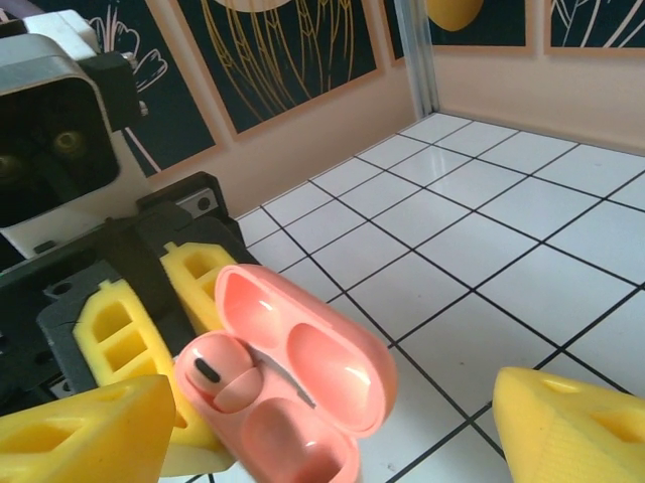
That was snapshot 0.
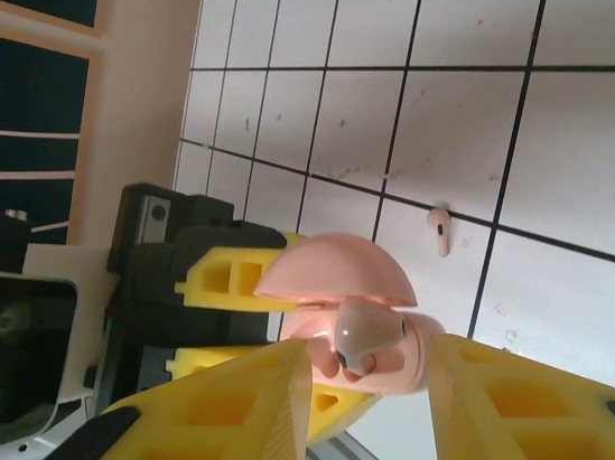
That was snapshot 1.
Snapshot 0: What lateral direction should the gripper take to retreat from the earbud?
Right
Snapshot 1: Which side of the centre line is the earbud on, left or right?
Right
